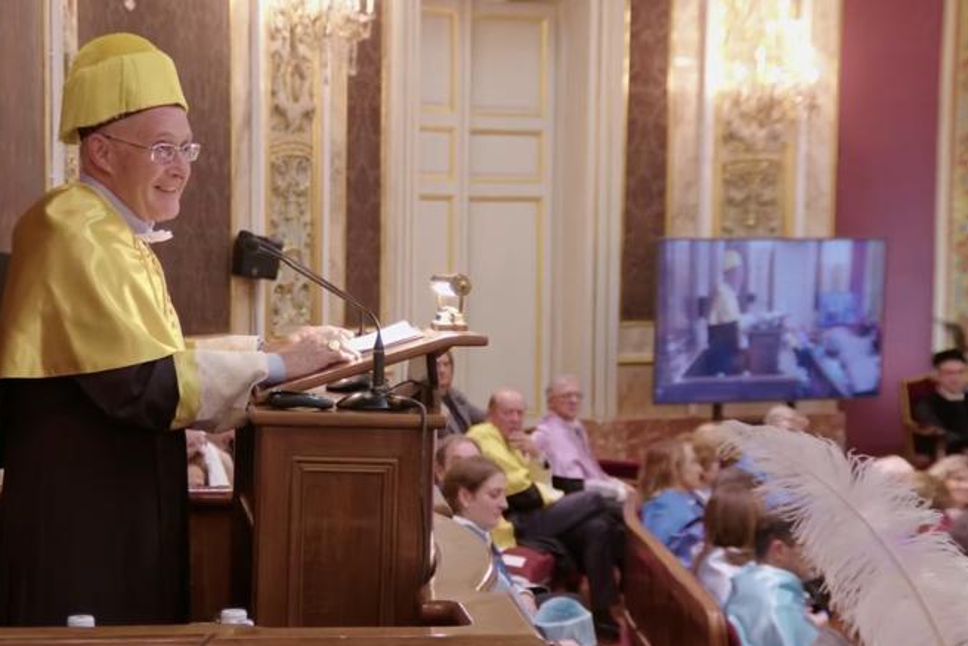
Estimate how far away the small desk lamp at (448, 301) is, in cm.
320.1
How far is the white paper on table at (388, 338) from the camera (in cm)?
276.8
